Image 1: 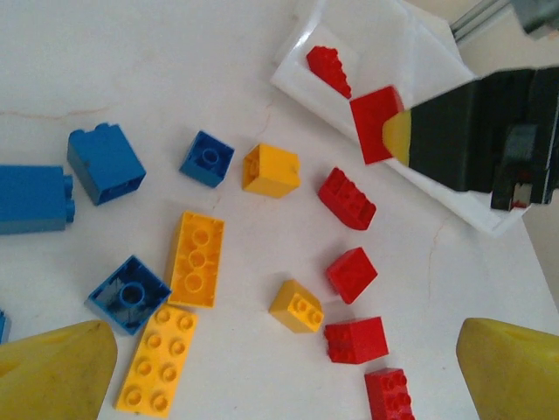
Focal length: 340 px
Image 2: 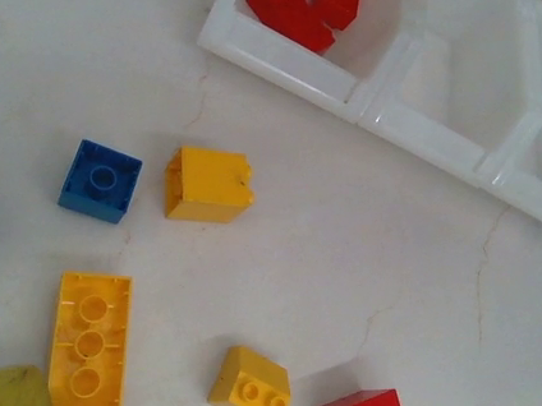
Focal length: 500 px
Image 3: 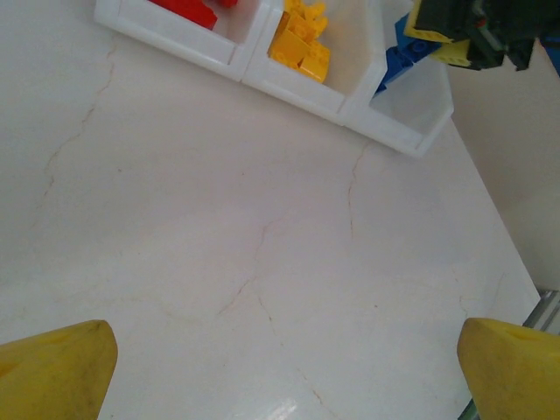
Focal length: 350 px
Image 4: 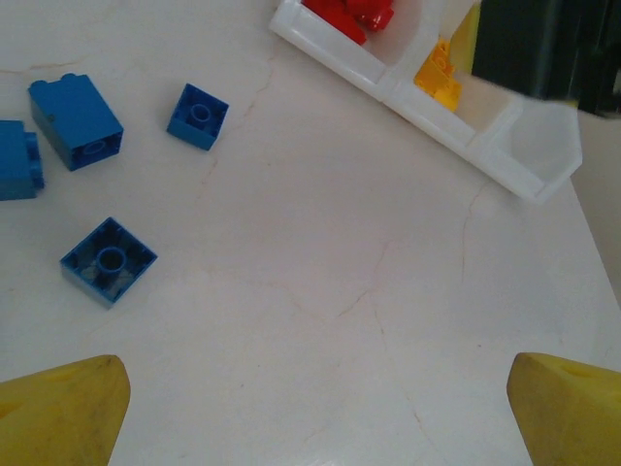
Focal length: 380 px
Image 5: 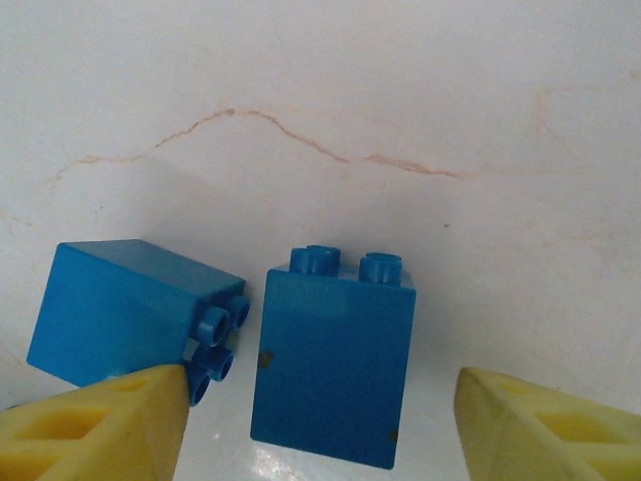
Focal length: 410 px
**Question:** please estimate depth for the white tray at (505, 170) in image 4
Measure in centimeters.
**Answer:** approximately 41.2 cm

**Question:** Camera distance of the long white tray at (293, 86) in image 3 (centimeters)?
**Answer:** approximately 32.3 cm

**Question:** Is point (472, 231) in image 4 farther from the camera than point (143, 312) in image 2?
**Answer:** yes

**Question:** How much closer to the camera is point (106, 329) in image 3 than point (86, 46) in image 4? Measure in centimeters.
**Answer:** 16.0 cm

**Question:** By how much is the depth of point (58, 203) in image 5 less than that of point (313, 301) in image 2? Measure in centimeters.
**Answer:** 18.2 cm

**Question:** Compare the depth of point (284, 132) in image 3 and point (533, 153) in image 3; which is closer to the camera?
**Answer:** point (284, 132) in image 3

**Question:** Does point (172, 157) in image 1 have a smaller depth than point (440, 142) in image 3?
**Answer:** yes

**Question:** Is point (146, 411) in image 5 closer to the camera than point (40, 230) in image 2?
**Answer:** yes

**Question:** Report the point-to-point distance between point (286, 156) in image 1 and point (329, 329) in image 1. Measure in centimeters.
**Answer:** approximately 15.3 cm

